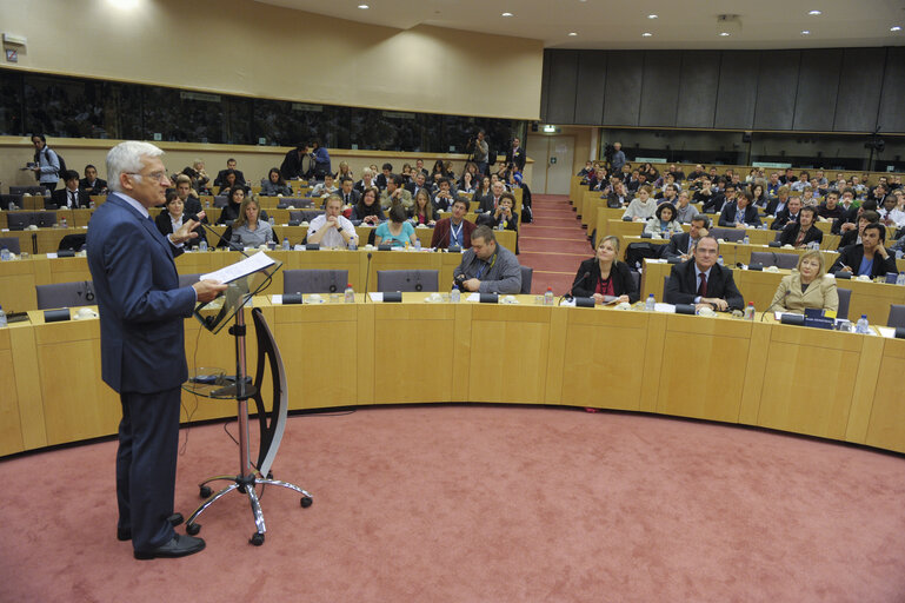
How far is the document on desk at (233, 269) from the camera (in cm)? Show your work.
Edges: (200, 280), (266, 253)
True size: about 29.4 cm
Apparent size = sqrt((266 - 200)^2 + (280 - 253)^2) = 71 px
Focal length: about 650 px
Distance from the camera = focal length * true size / apparent size = 650 * 29.4 / 71 = 269.2 cm
